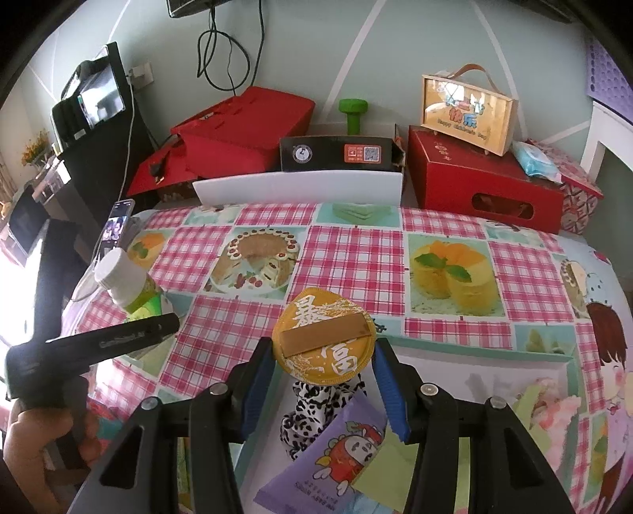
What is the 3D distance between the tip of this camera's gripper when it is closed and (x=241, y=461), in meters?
0.119

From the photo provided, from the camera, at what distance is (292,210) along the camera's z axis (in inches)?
13.72

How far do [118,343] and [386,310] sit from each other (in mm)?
229

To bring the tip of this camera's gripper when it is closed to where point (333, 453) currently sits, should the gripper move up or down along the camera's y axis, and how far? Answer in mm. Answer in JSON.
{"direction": "down", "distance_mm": 75}

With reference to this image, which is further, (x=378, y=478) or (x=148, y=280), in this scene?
(x=148, y=280)

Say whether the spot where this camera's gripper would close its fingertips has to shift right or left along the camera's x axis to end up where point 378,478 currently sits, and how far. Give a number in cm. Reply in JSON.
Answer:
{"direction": "right", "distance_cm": 3.7}

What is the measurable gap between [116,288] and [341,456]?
0.889 feet

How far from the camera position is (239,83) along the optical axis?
1.575ft

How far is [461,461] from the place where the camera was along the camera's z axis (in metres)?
0.132

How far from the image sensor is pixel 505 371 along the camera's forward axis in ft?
0.555

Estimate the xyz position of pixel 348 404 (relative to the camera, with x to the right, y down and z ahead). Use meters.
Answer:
(0.019, 0.087, 0.152)

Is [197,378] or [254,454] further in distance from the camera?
[197,378]

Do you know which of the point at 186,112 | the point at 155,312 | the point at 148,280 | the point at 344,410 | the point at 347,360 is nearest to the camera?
the point at 347,360

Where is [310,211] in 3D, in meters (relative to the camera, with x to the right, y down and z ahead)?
(-0.015, -0.098, 0.343)

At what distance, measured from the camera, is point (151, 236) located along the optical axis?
0.376m

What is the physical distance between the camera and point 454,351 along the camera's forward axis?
0.176 m

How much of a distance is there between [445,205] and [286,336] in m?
0.380

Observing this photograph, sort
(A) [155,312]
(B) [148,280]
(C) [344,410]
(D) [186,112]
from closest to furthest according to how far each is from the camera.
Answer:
(C) [344,410] → (A) [155,312] → (B) [148,280] → (D) [186,112]

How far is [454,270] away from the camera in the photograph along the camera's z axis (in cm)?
25.1

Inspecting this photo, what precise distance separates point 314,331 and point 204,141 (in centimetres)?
42.9

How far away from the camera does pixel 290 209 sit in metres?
0.352

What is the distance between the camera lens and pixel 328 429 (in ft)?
0.453

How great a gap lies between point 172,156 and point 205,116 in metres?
0.152

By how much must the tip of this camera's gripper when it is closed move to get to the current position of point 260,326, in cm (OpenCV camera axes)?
(-6.3, 1.3, 11.3)

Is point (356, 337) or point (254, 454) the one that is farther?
point (254, 454)

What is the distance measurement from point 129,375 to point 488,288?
1.450 ft

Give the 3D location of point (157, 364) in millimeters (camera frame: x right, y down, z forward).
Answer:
(-189, 99, 222)
